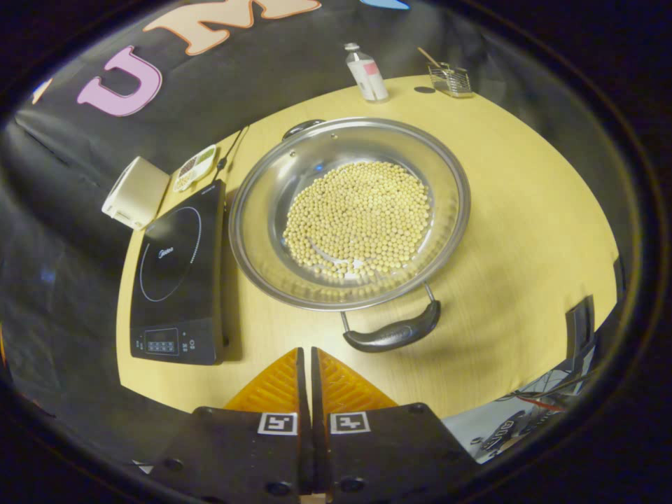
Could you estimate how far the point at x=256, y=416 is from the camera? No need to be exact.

6 centimeters

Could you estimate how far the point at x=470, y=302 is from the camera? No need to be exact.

22 centimeters

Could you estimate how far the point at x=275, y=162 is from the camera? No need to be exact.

31 centimeters

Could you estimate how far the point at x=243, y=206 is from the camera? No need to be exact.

27 centimeters

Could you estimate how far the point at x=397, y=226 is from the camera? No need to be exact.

27 centimeters

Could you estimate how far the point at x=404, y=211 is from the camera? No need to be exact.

28 centimeters

